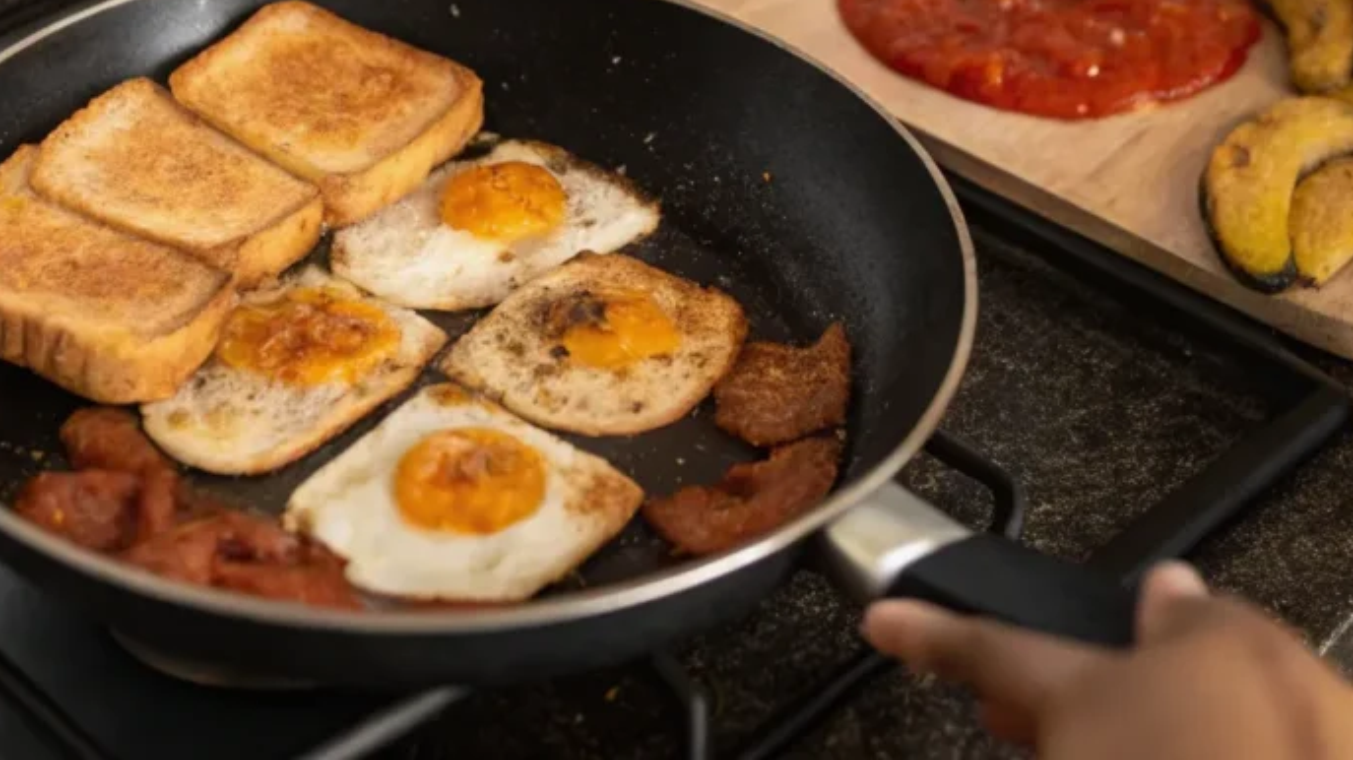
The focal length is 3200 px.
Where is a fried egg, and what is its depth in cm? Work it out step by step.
Location: (461, 505)
Endpoints: (292, 505), (639, 501)
Size in the image = sqrt((639 - 292)**2 + (505 - 501)**2) = 347 px
Physical size ~ 8.7 cm
Distance from the camera = focal length * physical size / size in the image = 3200 * 8.7 / 347 = 80.2 cm
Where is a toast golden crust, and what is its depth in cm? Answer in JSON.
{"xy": [64, 292], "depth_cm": 84.6}
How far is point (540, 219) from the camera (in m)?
0.904
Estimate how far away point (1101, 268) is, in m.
0.896
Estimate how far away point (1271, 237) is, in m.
0.886
